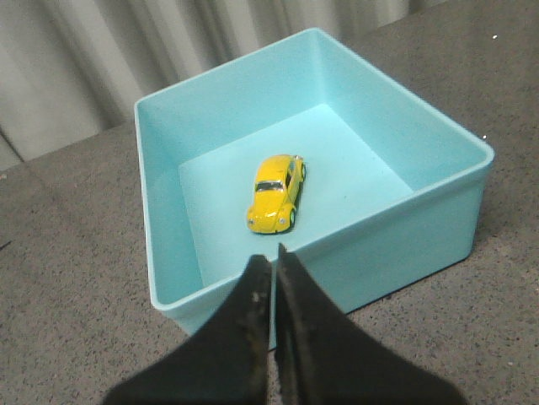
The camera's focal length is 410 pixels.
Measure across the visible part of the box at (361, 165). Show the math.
Actual size ≈ 25.8 cm
Endpoints: (143, 196), (490, 147)
Size in pixels = √((490 - 143)² + (196 - 147)²) = 350 px
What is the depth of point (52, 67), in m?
0.639
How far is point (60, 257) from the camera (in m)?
0.476
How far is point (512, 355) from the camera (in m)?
0.276
